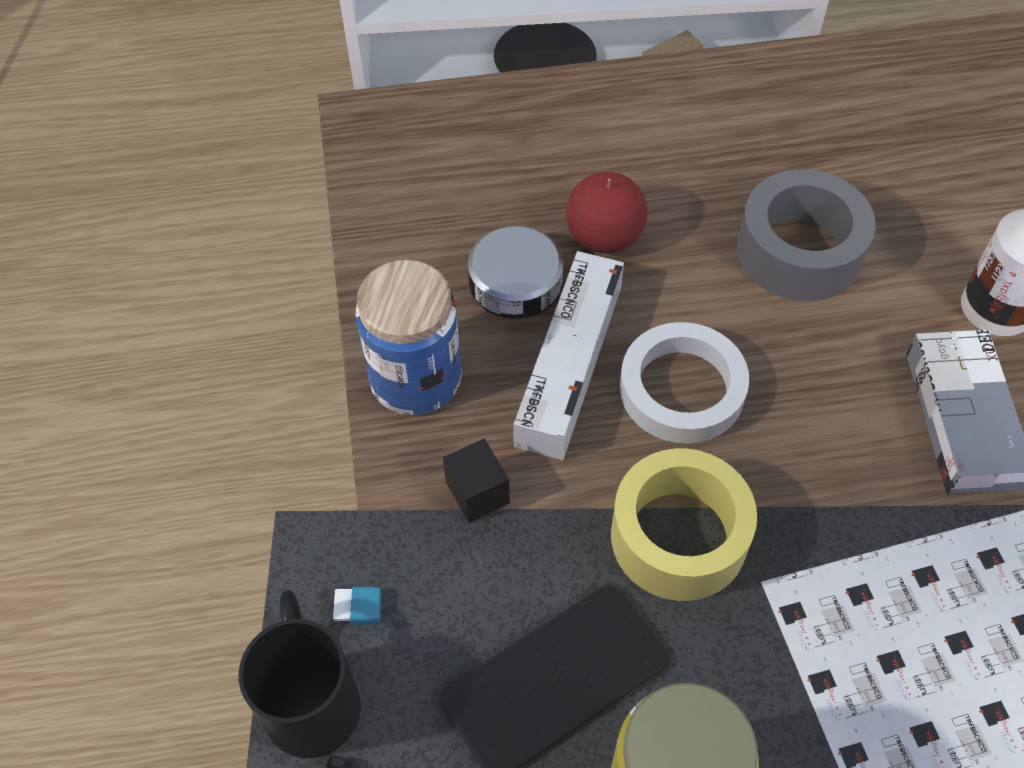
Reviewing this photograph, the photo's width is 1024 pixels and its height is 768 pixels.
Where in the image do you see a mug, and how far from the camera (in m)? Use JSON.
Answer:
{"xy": [300, 684], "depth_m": 0.869}

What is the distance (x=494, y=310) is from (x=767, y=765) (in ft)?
1.448

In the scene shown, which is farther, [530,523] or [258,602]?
[258,602]

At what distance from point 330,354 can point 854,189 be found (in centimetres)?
118.9

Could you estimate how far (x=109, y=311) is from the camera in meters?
2.119

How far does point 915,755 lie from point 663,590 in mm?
212

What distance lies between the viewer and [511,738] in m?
0.842

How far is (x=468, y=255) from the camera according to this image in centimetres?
108.9

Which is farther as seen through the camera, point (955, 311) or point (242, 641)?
point (242, 641)

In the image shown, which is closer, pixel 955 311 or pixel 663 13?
pixel 955 311

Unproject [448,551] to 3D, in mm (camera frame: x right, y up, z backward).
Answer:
(-50, -133, -929)

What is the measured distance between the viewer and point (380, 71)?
6.213 ft

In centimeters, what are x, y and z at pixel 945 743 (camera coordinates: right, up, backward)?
(31.3, -25.9, -84.5)

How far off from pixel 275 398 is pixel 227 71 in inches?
32.44

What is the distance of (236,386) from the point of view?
2.031 m

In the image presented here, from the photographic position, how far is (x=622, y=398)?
99.9cm

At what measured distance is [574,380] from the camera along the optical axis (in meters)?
0.968

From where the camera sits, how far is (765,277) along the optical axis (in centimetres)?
105.2
